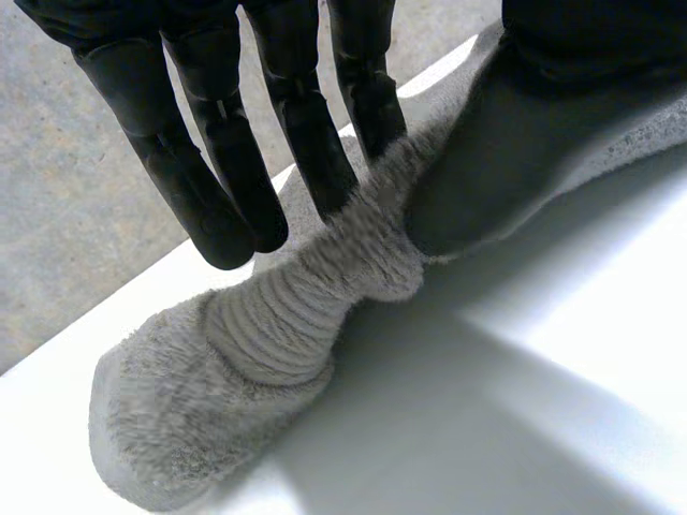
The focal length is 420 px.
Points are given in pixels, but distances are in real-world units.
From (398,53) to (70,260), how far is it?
1.903 ft

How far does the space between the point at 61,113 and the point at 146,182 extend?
12.3 cm

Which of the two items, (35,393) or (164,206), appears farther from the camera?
(164,206)

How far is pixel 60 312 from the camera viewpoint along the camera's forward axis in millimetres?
559

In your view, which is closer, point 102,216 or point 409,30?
point 102,216

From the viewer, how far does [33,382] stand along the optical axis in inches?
19.06

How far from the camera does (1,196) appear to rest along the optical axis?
507 mm

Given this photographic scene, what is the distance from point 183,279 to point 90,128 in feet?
0.746

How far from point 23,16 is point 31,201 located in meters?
0.211

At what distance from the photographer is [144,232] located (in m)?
0.581

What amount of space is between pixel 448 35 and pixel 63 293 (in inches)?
28.26

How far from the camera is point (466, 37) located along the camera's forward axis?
0.735 metres

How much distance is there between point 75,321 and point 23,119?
261 mm

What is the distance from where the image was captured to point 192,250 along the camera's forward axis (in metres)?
0.570

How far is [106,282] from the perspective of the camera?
0.575 metres

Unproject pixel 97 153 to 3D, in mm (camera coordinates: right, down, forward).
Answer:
(-318, -138, 538)

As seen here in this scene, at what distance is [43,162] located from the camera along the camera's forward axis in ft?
1.695

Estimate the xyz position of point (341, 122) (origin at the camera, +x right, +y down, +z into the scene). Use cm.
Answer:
(-0.4, -22.1, 67.2)

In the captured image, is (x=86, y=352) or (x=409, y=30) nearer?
(x=86, y=352)

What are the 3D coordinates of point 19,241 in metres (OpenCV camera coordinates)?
(-0.408, -0.024, 0.524)

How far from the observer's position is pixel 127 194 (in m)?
0.563
